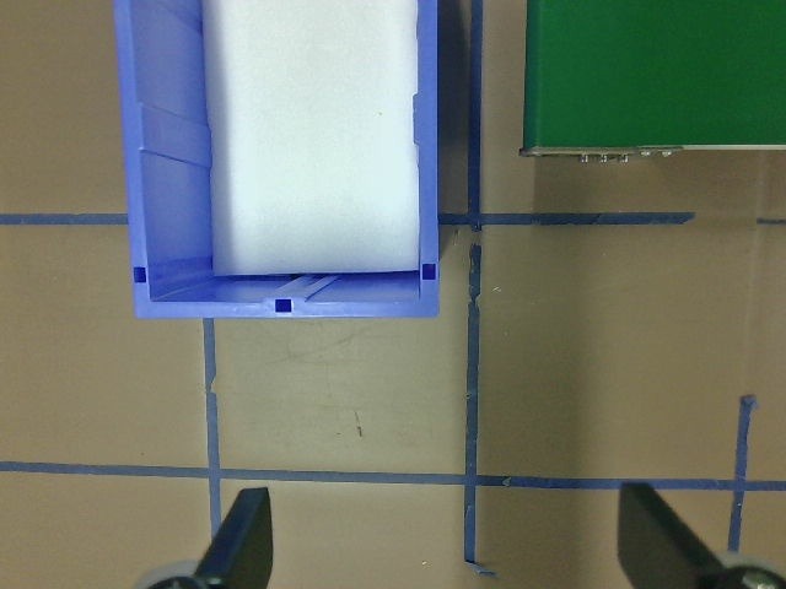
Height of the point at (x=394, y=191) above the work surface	33 millimetres.
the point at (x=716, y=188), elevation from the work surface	0 millimetres.
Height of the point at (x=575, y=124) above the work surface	71 millimetres.
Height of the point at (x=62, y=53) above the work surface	0 millimetres.
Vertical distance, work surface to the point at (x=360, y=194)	33 millimetres.
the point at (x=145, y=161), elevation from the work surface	130 millimetres.
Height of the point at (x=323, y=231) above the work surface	35 millimetres.
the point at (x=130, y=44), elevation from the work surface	135 millimetres.
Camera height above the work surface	500 millimetres.
